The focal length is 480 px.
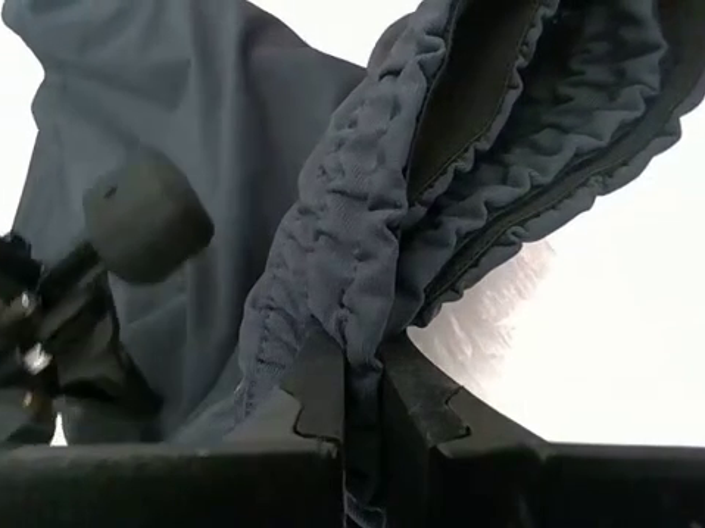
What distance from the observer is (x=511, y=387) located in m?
0.228

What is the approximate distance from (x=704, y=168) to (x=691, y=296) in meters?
0.057

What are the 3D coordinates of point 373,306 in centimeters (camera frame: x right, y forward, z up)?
(0.4, 9.2, -0.8)

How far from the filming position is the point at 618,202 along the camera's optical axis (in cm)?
23.0

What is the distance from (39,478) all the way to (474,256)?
102 millimetres

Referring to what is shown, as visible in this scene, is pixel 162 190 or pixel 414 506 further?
pixel 162 190

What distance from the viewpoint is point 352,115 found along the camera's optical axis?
0.354 ft

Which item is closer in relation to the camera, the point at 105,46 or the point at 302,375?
the point at 302,375

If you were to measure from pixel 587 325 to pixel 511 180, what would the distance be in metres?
0.130

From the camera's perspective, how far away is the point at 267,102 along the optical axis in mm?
254

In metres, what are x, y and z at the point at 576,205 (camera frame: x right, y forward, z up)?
(0.055, 0.123, 0.014)

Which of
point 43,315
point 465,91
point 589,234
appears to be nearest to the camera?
point 465,91

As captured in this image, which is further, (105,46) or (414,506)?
(105,46)

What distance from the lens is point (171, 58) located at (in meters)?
0.269

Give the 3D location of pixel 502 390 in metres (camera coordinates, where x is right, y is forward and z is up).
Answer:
(0.069, 0.229, -0.059)

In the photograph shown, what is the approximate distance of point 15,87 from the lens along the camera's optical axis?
365 millimetres

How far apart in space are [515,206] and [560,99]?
0.116ft

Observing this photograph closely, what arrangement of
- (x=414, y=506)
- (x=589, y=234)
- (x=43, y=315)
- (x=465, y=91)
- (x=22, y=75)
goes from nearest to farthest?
1. (x=414, y=506)
2. (x=465, y=91)
3. (x=43, y=315)
4. (x=589, y=234)
5. (x=22, y=75)

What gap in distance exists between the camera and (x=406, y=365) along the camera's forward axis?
8.4 centimetres

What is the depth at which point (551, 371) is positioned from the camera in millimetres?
224

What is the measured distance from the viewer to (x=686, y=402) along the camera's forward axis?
0.207 metres

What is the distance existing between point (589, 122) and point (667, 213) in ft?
0.399

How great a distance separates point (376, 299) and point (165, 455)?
0.062 metres
